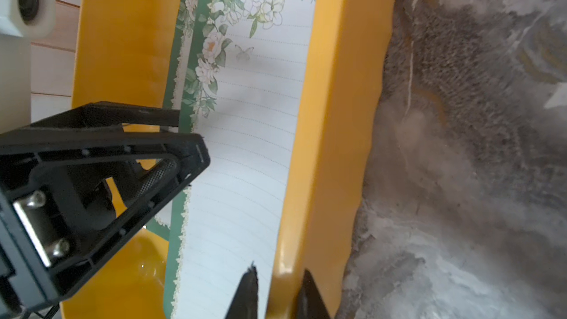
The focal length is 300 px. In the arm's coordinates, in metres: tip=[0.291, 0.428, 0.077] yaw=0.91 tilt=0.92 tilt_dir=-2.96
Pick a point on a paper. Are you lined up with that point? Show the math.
Paper: at (256, 113)
Spot straight below the gripper: (373, 245)
Error right in the image ≈ -0.065 m
Error up in the image ≈ 0.061 m
Image right, in the arm's axes = (cos(yaw), sin(yaw)) = (cos(0.91), sin(0.91)) = (0.614, 0.790)
Image up, in the arm's axes = (-sin(yaw), cos(yaw)) = (-0.790, 0.614)
Move = error right × image right + error up × image up = -0.065 × (0.614, 0.790) + 0.061 × (-0.790, 0.614) = (-0.088, -0.014) m
Goal = tip + move = (0.291, 0.428) + (-0.088, -0.014) = (0.203, 0.414) m
Length of the move = √((-0.088)² + (-0.014)²) = 0.089 m
Lined up (within 0.02 m)? 0.089 ≥ 0.02, so no
